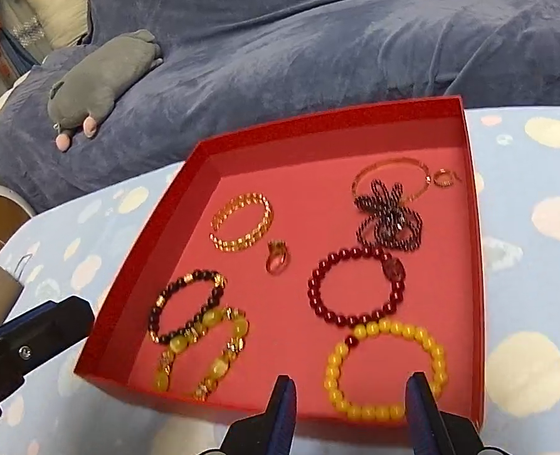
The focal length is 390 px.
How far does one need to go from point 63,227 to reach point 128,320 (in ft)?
1.112

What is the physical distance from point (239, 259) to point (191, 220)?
7.8 centimetres

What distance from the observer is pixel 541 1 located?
0.576 metres

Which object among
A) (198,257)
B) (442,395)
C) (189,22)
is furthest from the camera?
(189,22)

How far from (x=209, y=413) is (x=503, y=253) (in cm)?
19.6

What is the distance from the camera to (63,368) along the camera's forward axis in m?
0.309

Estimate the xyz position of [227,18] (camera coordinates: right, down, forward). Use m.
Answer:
(-0.194, -0.679, 1.127)

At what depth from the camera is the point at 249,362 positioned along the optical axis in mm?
231

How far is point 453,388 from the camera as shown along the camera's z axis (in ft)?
0.548

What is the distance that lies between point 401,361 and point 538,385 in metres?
0.075

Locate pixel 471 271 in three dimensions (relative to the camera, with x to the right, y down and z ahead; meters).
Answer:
(0.113, 0.024, 0.210)

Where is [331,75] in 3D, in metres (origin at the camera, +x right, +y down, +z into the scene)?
(0.092, -0.309, 0.740)

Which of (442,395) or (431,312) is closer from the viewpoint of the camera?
(442,395)

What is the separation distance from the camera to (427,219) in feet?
0.829

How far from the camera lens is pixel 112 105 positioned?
1034 mm

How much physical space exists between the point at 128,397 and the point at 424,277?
0.203 meters

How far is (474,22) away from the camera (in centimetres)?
62.5

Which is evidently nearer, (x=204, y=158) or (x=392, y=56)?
(x=204, y=158)

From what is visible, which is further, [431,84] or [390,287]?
[431,84]

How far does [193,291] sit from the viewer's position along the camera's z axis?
0.296 m

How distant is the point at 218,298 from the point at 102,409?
129 mm

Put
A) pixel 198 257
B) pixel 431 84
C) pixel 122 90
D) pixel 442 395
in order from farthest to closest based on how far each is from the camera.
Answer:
pixel 122 90 → pixel 431 84 → pixel 198 257 → pixel 442 395

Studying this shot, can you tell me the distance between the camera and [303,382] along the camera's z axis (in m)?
0.207
